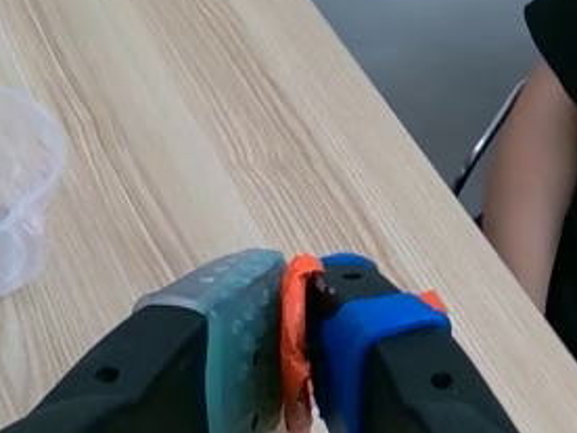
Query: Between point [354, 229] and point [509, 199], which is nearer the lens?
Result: Between point [509, 199] and point [354, 229], the one more in the foreground is point [354, 229].
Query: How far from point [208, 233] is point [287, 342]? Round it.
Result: Going straight from point [287, 342] to point [208, 233] covers 40 cm.
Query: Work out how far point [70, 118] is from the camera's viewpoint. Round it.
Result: Judging by eye, point [70, 118] is 56 cm from the camera.
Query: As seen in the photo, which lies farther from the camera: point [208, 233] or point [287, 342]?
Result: Of the two, point [208, 233] and point [287, 342], the farther is point [208, 233].
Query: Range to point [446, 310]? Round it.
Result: Along the camera's viewing axis, point [446, 310] is 52 cm out.
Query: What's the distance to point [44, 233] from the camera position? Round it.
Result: The depth of point [44, 233] is 47 cm.
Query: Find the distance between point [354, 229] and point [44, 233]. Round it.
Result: The vector from point [354, 229] to point [44, 233] has a length of 20 cm.
